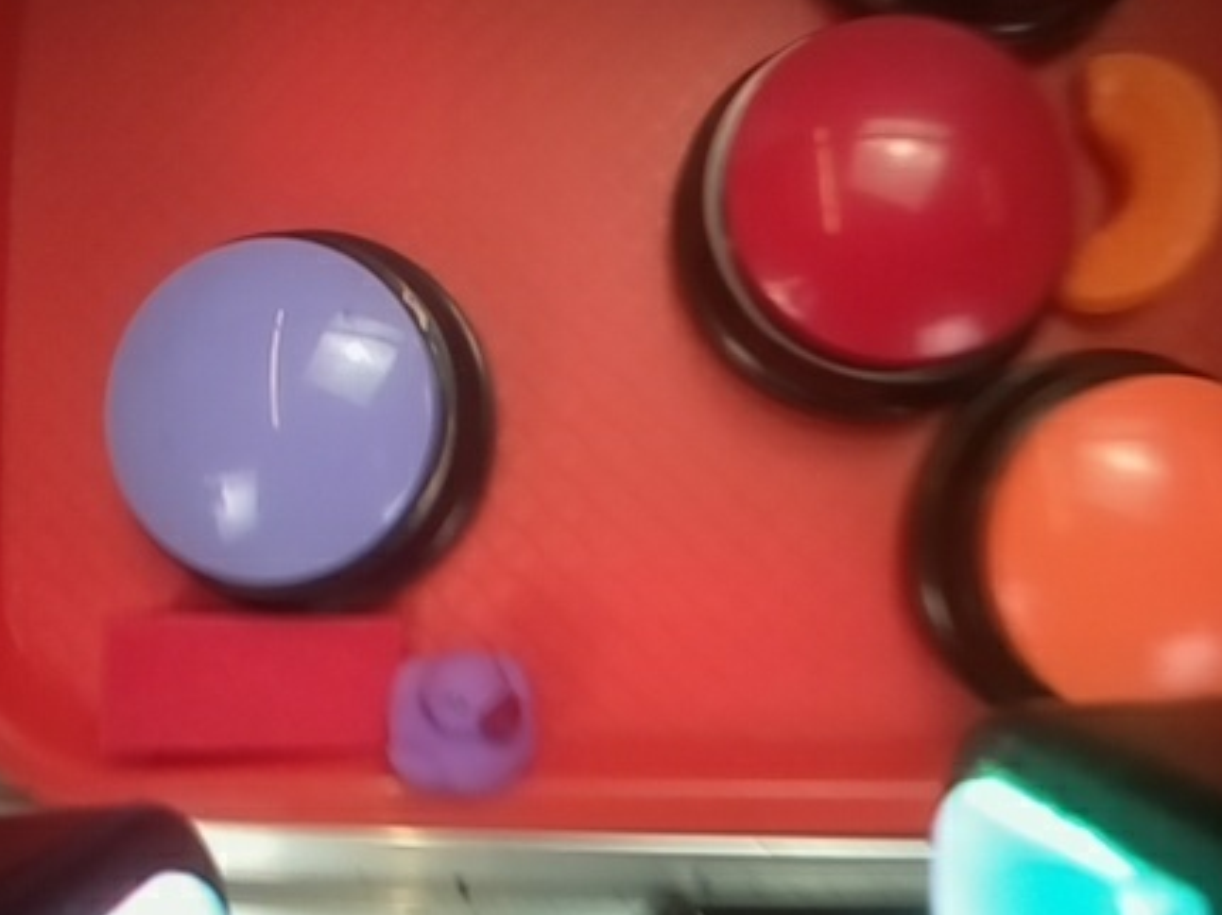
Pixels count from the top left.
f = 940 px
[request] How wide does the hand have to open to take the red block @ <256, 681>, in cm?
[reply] 3.0 cm
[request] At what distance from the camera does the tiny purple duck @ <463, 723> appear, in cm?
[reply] 18.7 cm
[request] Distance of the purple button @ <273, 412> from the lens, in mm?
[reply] 182 mm
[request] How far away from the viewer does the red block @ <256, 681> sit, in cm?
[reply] 19.4 cm
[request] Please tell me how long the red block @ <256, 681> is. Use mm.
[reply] 60 mm
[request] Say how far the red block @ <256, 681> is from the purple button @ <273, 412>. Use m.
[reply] 0.057 m
